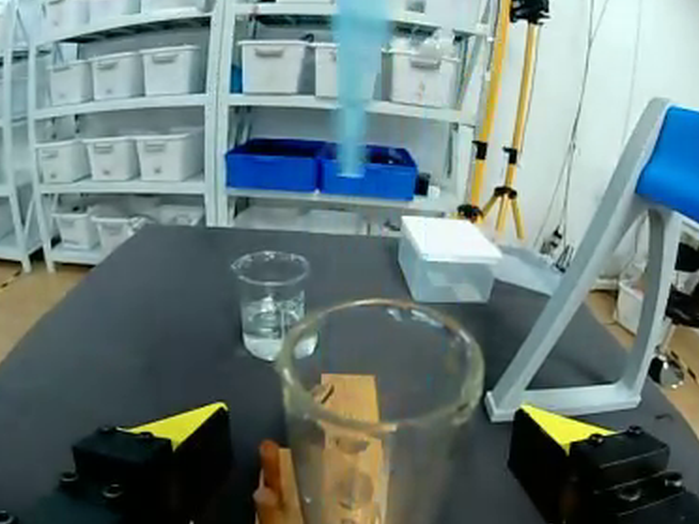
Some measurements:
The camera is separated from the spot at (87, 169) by 1.83m.
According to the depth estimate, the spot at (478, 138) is 1.57m from the camera.
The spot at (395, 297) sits 0.47m from the camera.
